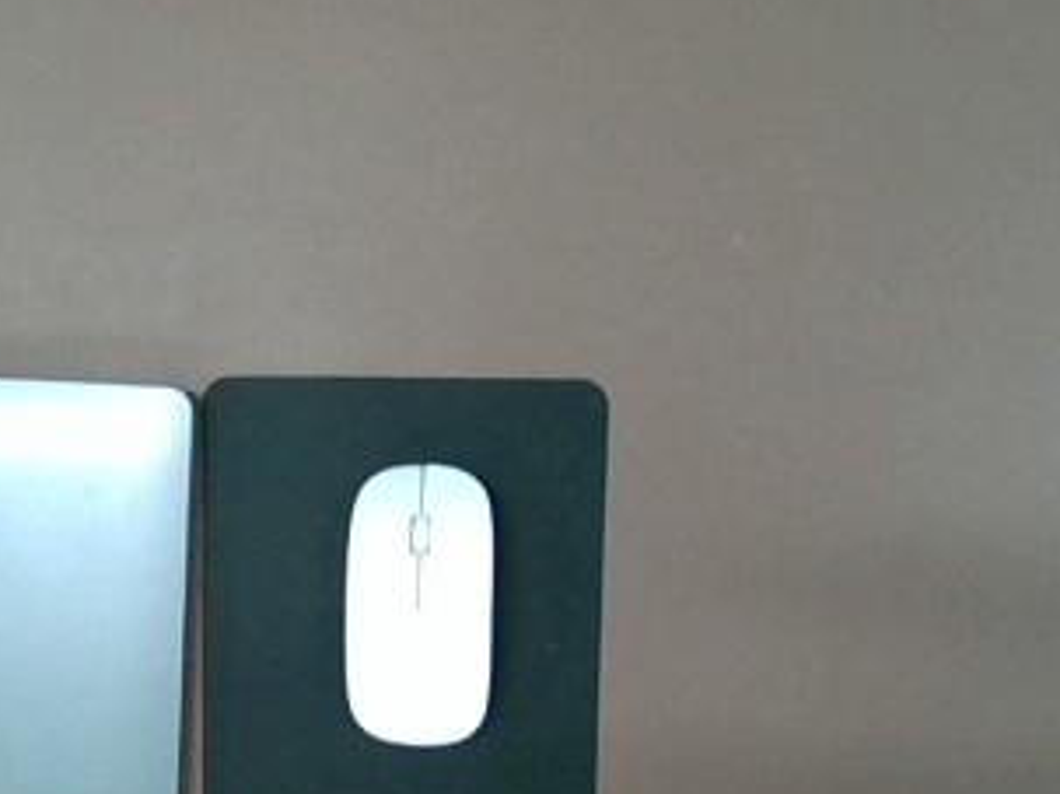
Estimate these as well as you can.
Can you estimate how wide the mouse actually is?
[A] 5.7 cm
[B] 9.3 cm

A

What is the length of the mouse at its widest or tallest, whichever is longer?
[A] 21.2 cm
[B] 11.3 cm

B

